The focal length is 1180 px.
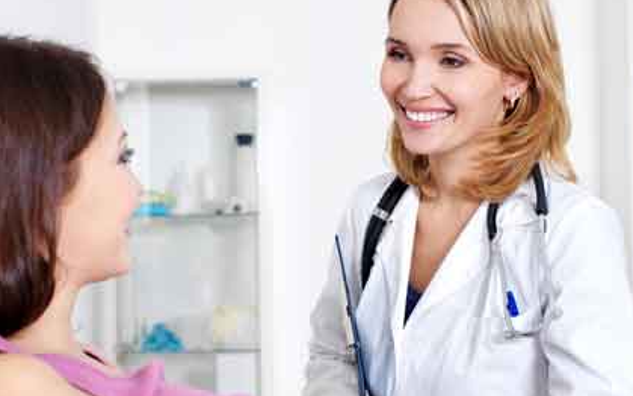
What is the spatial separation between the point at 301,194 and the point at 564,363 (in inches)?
90.8

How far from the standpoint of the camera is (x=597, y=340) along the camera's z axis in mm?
1462

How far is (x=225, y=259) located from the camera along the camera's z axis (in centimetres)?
380

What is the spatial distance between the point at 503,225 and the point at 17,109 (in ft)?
2.45

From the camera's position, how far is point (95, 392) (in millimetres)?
1138

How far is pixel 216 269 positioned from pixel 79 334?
567mm

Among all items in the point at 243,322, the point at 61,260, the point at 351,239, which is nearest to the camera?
the point at 61,260

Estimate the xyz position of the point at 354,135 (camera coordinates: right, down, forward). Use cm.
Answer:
(12, -20, 376)

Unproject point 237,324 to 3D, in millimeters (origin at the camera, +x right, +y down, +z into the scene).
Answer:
(-251, 404, 3756)

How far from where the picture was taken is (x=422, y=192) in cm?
183

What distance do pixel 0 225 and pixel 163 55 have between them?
106 inches

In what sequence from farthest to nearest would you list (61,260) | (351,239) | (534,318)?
1. (351,239)
2. (534,318)
3. (61,260)

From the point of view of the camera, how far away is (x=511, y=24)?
165 centimetres

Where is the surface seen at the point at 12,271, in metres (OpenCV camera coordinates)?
(-0.30, 0.07, 1.17)

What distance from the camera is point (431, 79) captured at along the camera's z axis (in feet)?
5.49

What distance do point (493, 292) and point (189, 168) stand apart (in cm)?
228

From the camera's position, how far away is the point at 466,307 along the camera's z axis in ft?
5.48

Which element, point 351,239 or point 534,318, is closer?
point 534,318

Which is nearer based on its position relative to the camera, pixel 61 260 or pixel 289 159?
pixel 61 260

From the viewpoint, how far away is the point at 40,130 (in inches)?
46.4

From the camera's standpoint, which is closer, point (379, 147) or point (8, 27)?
point (8, 27)

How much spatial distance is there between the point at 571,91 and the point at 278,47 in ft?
3.14

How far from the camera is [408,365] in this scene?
1.69 metres
